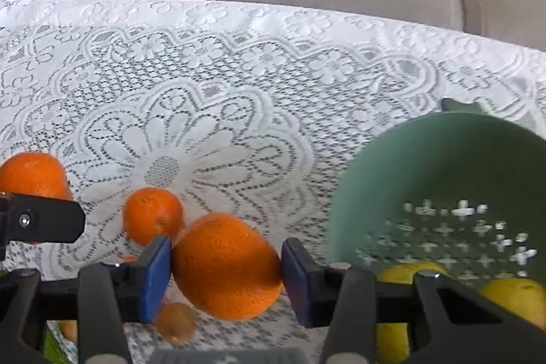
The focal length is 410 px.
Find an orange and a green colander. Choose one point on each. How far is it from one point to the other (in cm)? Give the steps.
Orange: pixel (226, 268), depth ≈ 13.3 cm
Green colander: pixel (460, 189), depth ≈ 28.1 cm
Offset in the image plane ≈ 18.1 cm
Depth offset = 28.1 - 13.3 = 14.8 cm
Total distance = √(offset in the image plane² + depth offset²) = √(18.1² + 14.8²) = 23.4 cm
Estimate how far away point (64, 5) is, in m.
0.640
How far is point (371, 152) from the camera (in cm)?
24.7
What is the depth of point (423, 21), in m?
0.495
